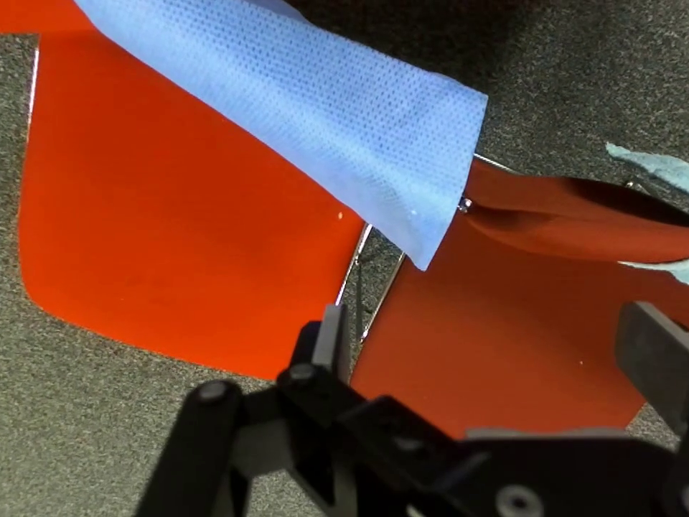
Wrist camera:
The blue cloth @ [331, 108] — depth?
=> 28.0 centimetres
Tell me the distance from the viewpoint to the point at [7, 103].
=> 108.7 centimetres
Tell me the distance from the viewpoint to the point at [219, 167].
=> 64.0 centimetres
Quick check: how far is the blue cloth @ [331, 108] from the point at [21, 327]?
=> 136.9 centimetres
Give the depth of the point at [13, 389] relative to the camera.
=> 143.8 centimetres
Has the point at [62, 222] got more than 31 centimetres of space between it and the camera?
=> yes
